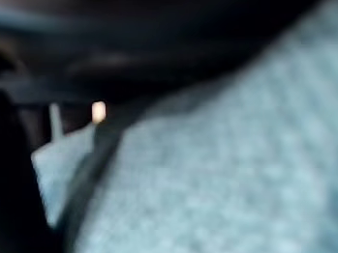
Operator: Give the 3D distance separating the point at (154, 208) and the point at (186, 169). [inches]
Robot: Looks like 0.5 inches.
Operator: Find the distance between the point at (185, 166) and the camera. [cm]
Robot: Looks like 6.4 centimetres.
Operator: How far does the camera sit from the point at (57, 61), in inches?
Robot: Roughly 2.3 inches.
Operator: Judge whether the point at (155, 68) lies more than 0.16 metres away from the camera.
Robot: no
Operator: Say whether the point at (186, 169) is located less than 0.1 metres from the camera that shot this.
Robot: yes
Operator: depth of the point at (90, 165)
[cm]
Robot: Close to 8.5 centimetres.
